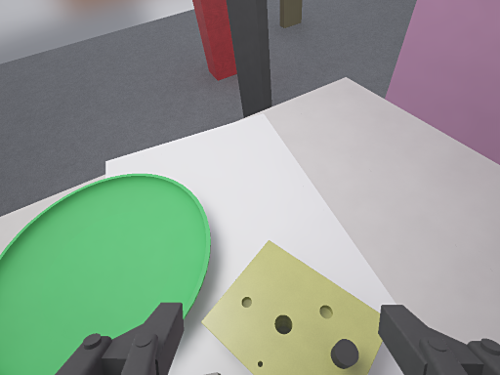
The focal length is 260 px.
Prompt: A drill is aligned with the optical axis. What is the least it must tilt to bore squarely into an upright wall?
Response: Around 50 deg

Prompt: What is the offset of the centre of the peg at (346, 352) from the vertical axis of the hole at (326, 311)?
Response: Around 3 centimetres

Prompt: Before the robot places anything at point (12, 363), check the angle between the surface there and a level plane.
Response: Around 29 deg

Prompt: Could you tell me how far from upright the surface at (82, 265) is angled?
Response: Around 90 deg

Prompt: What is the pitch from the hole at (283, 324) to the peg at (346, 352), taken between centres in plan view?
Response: Around 5 centimetres

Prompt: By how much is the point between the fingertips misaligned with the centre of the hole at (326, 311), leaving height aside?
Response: Around 5 centimetres

